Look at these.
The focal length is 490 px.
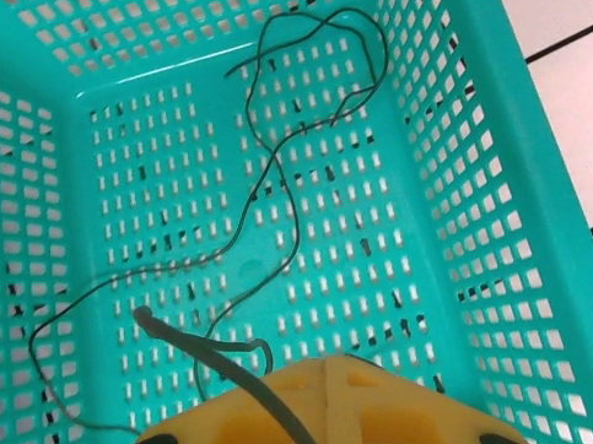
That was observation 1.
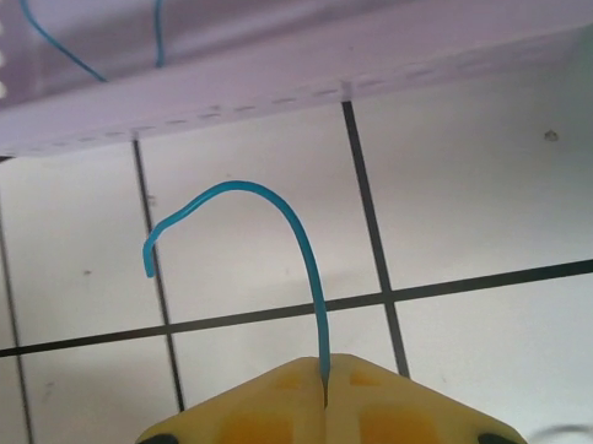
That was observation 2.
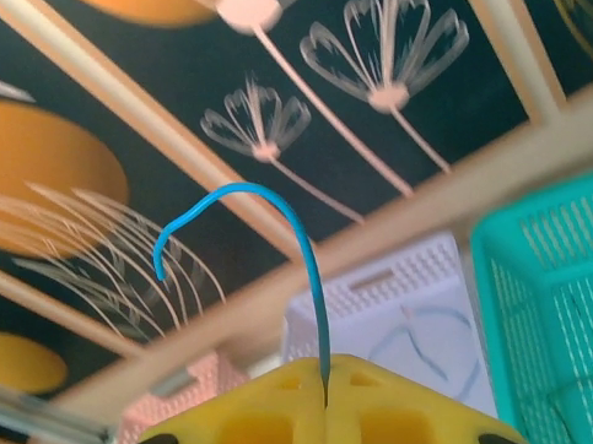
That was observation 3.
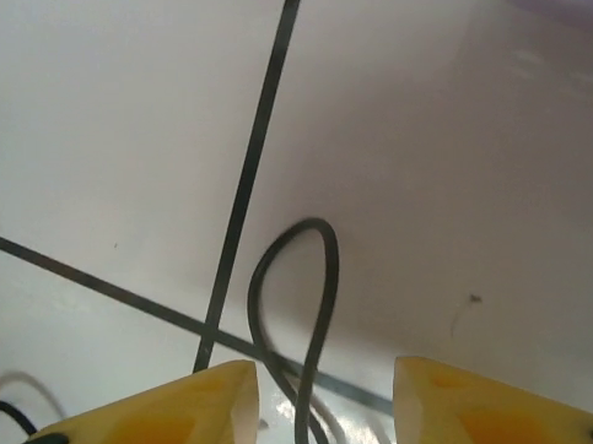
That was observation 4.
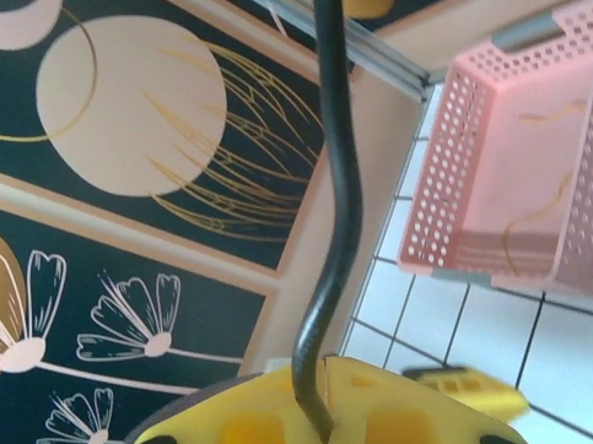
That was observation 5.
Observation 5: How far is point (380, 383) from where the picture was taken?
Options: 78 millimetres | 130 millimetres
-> 78 millimetres
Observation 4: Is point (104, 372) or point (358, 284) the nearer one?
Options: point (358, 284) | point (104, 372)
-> point (358, 284)
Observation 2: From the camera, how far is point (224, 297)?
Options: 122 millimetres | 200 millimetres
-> 200 millimetres
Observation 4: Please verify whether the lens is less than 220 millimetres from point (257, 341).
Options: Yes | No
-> Yes
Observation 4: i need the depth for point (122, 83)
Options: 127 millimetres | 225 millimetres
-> 127 millimetres
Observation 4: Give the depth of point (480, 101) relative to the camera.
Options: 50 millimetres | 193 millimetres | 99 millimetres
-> 99 millimetres
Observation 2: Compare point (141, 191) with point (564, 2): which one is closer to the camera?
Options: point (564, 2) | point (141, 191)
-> point (564, 2)
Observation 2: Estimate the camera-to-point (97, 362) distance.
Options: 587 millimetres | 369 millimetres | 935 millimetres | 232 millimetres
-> 232 millimetres
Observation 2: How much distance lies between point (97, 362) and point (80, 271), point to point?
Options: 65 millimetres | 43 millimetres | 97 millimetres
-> 43 millimetres
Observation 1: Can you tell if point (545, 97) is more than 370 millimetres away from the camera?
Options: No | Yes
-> No
